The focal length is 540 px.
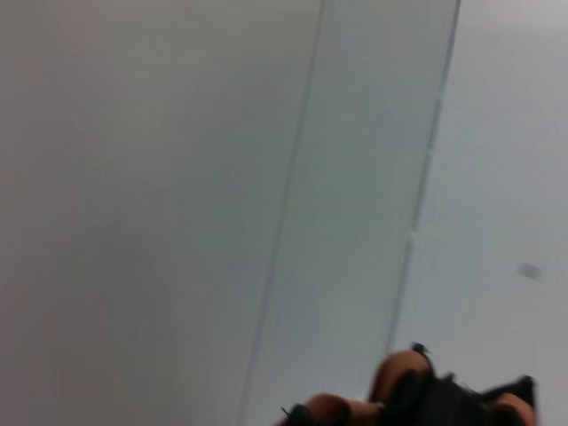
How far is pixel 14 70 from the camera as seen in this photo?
0.388m

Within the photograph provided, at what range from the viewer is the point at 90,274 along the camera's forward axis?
0.456 m

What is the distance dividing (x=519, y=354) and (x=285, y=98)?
22.13 inches

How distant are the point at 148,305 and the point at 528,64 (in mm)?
702

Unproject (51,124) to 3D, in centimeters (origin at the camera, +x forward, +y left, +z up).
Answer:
(41.2, 17.1, 6.8)

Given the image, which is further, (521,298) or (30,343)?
(521,298)

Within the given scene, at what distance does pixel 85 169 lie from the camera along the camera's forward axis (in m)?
0.438

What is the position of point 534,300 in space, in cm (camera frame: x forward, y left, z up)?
(84.8, -39.8, -13.2)

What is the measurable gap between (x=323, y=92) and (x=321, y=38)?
0.063 metres

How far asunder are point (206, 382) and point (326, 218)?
0.852 feet

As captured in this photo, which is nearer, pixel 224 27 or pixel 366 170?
pixel 224 27

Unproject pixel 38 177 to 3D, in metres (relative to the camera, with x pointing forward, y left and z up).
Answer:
(0.410, 0.180, 0.028)

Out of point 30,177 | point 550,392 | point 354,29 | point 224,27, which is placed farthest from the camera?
point 550,392

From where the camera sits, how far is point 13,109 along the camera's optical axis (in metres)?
0.391

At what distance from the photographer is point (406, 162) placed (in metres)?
0.855

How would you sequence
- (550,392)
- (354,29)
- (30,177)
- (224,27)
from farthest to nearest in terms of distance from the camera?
1. (550,392)
2. (354,29)
3. (224,27)
4. (30,177)

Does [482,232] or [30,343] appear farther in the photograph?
[482,232]

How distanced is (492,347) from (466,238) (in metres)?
0.178

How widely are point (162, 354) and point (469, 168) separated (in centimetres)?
60.0

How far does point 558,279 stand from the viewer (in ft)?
2.737

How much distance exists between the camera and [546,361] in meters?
0.838

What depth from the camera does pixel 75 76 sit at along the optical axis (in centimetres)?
42.1

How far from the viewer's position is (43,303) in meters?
0.429
